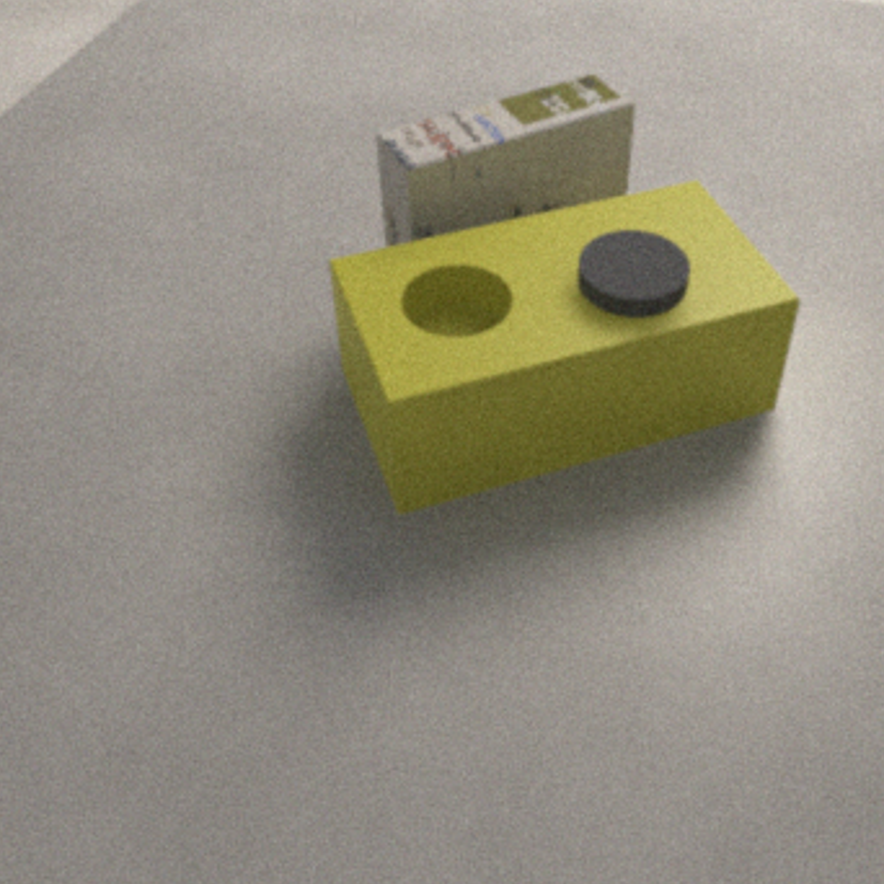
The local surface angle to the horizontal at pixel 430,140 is 0 deg.
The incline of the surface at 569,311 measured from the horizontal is 0 deg.
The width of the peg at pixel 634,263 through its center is 3.2 centimeters.
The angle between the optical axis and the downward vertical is 43 deg.
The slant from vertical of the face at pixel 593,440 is 0 deg.
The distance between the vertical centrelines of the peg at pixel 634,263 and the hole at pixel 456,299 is 5.1 centimeters.
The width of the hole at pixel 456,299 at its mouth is 3.2 centimeters.
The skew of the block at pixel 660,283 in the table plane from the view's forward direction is 74 deg.
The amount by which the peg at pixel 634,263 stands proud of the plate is 0.7 centimeters.
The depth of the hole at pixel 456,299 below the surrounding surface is 1.5 centimeters.
